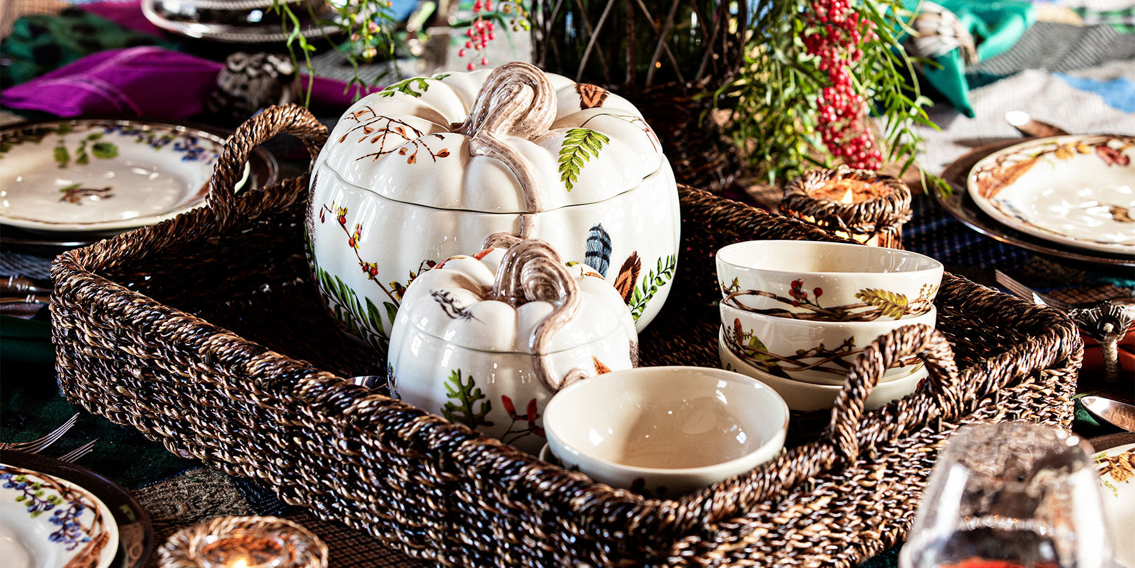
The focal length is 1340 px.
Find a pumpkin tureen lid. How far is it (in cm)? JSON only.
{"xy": [494, 141], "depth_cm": 92.7}
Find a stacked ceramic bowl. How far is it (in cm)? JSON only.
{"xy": [820, 313], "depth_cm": 89.4}
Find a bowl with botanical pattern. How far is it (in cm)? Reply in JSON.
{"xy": [826, 279], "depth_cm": 88.5}
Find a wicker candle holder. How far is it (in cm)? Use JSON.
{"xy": [851, 204], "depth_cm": 111.2}
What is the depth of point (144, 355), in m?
0.94
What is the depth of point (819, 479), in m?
0.78
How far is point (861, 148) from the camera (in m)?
1.30
